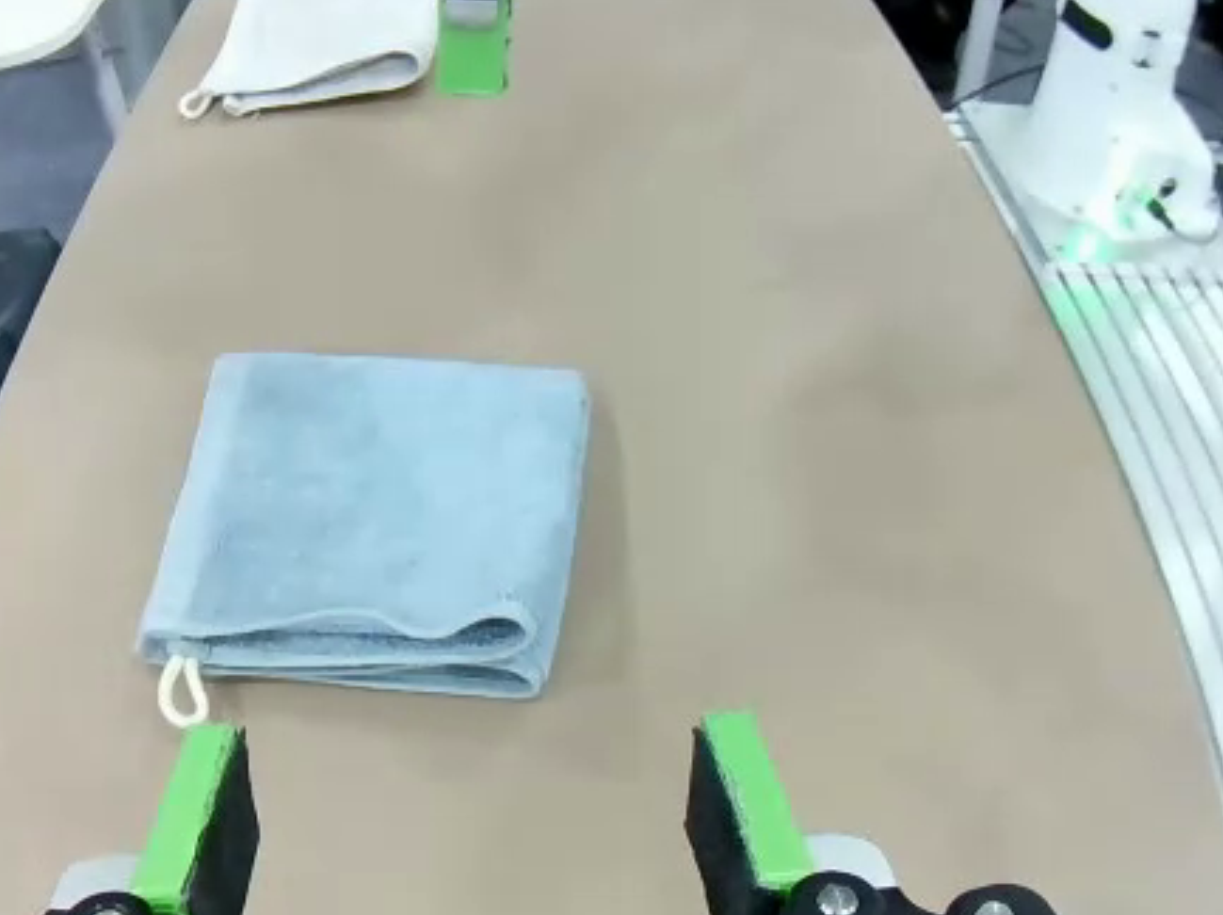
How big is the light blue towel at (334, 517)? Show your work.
Real size ~ 17.8 cm
Edges: (178, 505), (575, 537)
Apparent size = sqrt((575 - 178)**2 + (537 - 505)**2) = 398 px
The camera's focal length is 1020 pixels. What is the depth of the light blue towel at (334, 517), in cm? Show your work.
Distance = focal length * real size / apparent size = 1020 * 17.8 / 398 = 45.6 cm
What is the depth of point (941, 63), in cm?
216.3
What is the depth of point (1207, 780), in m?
0.34
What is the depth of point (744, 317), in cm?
52.6
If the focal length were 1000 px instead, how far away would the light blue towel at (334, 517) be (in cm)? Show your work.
Distance = focal length * real size / apparent size = 1000 * 17.8 / 398 = 44.7 cm
